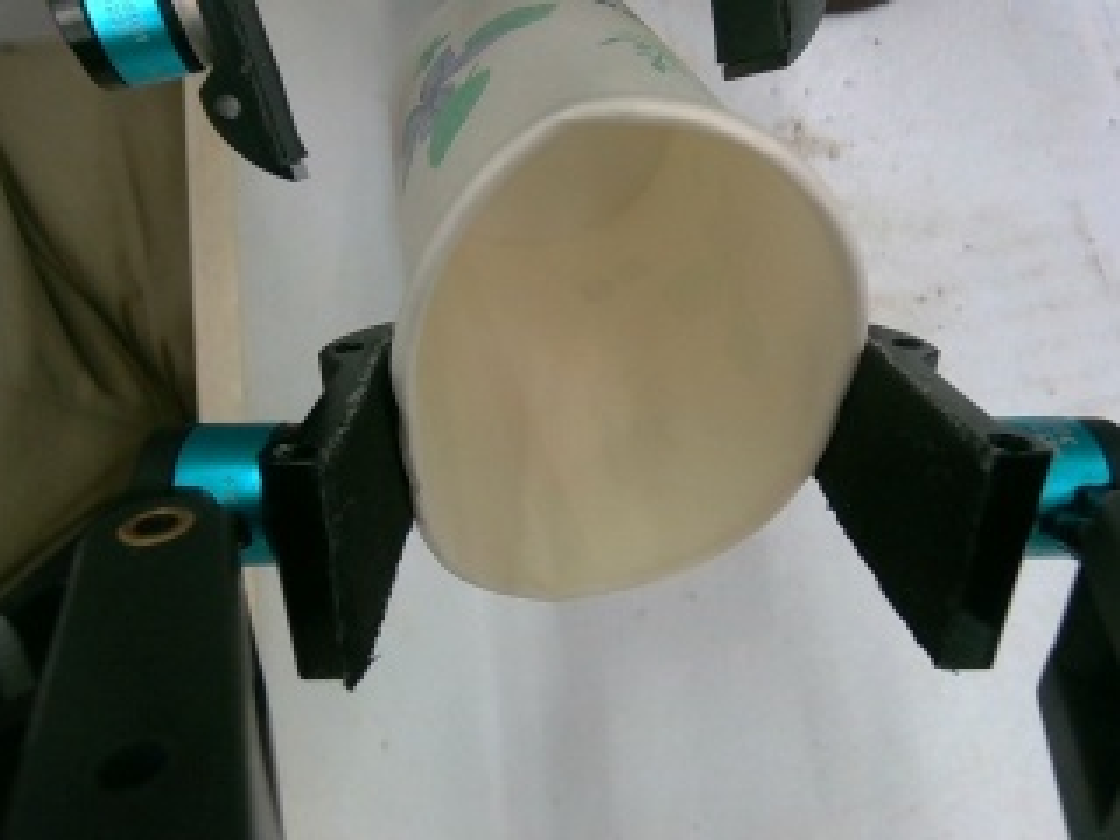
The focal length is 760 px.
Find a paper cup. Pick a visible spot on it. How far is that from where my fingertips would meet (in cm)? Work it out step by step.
Where the fingertips would meet: at (619, 463), depth ≈ 11.2 cm
Paper cup: at (628, 330), depth ≈ 12.9 cm
Ahead = object depth - fingertip depth = 12.9 - 11.2 = 1.7 cm
Right of the fingertips ≈ 0.3 cm
Down from the fingertips ≈ -2.1 cm
Total distance = sqrt(ahead^2 + right^2 + down^2) = sqrt(1.7^2 + 0.3^2 + (-2.1)^2) = 2.7 cm
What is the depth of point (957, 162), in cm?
24.5
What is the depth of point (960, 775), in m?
0.197
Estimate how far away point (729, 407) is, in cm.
11.0
